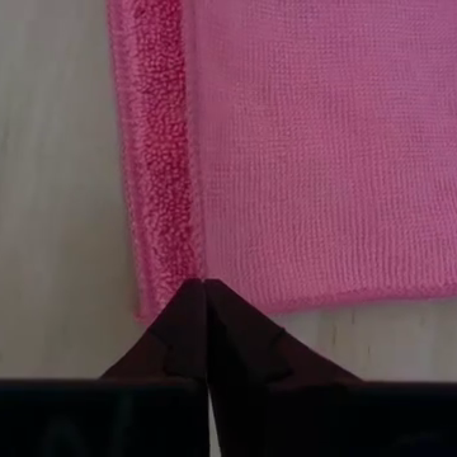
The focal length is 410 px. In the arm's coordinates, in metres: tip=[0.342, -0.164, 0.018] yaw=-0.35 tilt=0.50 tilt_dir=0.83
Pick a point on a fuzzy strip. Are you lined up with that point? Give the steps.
Fuzzy strip: at (156, 165)
Going straight down, the gripper lands at: (195, 301)
Offset right in the image ≈ -0.012 m
Offset up in the image ≈ 0.039 m
Image right, in the arm's axes = (cos(yaw), sin(yaw)) = (cos(-0.35), sin(-0.35)) = (0.939, -0.343)
Image up, in the arm's axes = (-sin(yaw), cos(yaw)) = (0.343, 0.939)
Move = offset right × image right + offset up × image up = -0.012 × (0.939, -0.343) + 0.039 × (0.343, 0.939) = (0.002, 0.041) m
New position = tip + move = (0.342, -0.164) + (0.002, 0.041) = (0.344, -0.123) m
Distance to move = √(0.002² + 0.041²) = 0.041 m
Lined up (within 0.02 m)? 0.041 ≥ 0.02, so no
